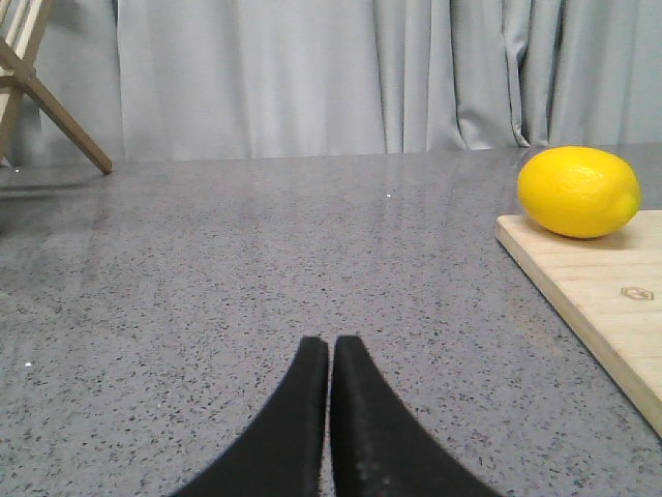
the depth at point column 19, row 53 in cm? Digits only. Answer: 51.3
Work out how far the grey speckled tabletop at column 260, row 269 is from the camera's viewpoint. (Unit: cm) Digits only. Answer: 39.1
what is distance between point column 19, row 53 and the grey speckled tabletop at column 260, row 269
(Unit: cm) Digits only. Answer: 35.1
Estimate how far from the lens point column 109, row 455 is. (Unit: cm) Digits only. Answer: 22.3
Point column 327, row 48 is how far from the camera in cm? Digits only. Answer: 69.5
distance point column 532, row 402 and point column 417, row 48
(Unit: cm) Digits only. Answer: 54.6
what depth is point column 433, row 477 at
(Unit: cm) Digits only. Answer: 6.5
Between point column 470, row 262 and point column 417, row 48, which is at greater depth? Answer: point column 417, row 48
